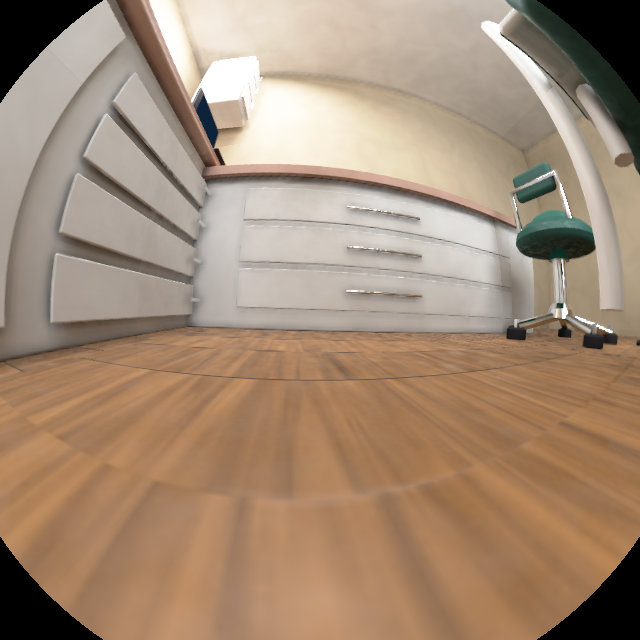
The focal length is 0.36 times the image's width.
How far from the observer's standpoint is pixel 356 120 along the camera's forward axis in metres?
1.78

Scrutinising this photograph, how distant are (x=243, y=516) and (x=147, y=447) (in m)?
0.09

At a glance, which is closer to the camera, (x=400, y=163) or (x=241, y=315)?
(x=241, y=315)

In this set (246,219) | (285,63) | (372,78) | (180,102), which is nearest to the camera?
(180,102)

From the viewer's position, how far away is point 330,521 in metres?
0.08

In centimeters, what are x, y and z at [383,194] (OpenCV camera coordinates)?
(33.6, -66.4, 107.9)

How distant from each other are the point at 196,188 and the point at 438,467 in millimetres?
1214

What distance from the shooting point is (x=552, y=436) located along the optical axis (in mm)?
107

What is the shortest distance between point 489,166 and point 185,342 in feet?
11.80

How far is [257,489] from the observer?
0.10 metres

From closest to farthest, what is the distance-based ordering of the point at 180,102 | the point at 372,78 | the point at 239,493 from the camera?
the point at 239,493
the point at 180,102
the point at 372,78

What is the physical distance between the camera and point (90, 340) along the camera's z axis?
371 millimetres

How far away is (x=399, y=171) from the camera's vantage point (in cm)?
185.1

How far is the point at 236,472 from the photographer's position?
0.11 m

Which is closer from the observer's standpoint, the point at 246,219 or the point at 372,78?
the point at 246,219

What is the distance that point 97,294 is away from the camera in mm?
376

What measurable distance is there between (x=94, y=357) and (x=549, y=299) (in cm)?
420.9

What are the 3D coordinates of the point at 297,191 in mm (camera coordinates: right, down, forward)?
(-110, -630, 1021)

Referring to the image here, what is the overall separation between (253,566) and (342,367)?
13.76 inches

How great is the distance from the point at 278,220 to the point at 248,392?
37.83 inches

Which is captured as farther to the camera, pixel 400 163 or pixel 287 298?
pixel 400 163

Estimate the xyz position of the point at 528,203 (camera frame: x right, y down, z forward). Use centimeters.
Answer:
(302.0, -168.8, 210.0)

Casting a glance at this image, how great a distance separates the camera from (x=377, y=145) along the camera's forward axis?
5.957ft
